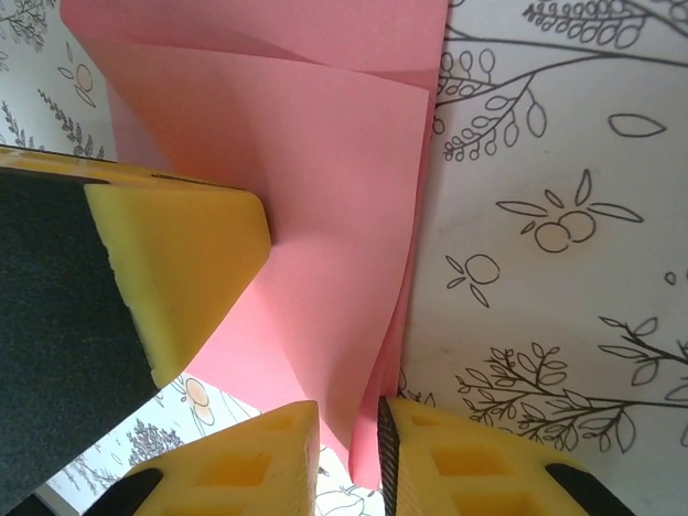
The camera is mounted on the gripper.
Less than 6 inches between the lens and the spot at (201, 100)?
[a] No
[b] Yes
b
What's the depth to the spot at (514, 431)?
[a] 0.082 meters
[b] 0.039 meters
a
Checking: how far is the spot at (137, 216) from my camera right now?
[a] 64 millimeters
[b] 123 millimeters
a
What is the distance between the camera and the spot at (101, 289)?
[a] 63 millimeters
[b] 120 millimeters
a
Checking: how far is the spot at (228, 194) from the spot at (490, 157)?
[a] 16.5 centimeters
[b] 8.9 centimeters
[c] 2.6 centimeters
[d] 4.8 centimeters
d
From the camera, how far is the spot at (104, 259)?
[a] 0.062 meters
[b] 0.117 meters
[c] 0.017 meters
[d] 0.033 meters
a
